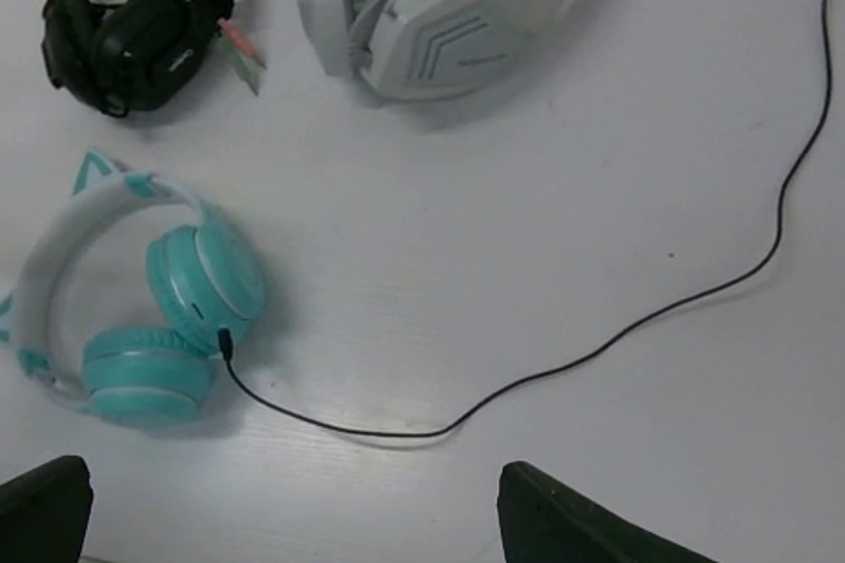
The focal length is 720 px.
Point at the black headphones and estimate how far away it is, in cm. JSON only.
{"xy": [126, 57], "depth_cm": 50.6}
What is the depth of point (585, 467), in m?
0.416
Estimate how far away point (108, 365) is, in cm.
44.5
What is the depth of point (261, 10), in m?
0.553
